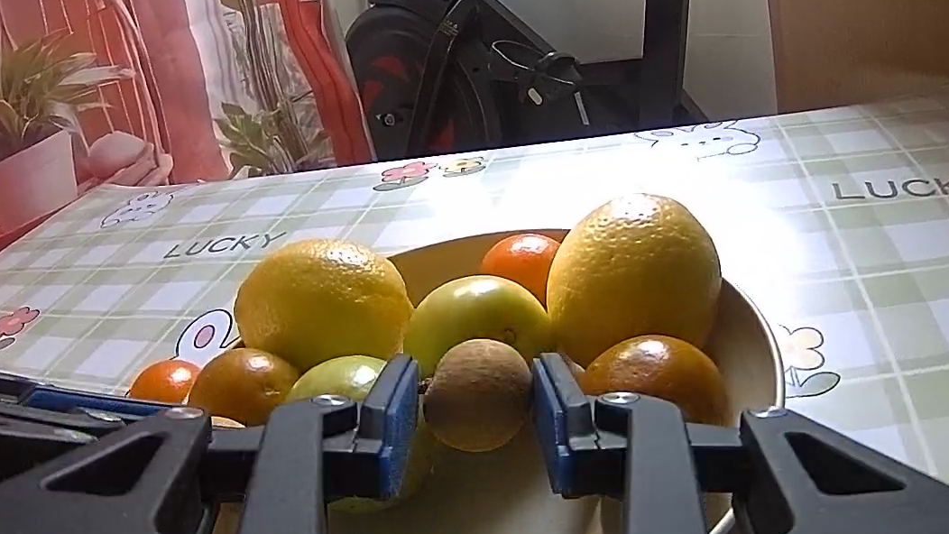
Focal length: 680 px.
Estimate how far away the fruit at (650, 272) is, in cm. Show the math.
True span: about 5.1 cm
Edge pixels: (549, 290), (718, 260)
Apparent span = sqrt((718 - 549)^2 + (290 - 260)^2) = 172 px
Distance from the camera = focal length * true span / apparent span = 680 * 5.1 / 172 = 20.2 cm
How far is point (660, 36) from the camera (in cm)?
92.8
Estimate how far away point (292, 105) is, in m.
1.136
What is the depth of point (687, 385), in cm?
15.1
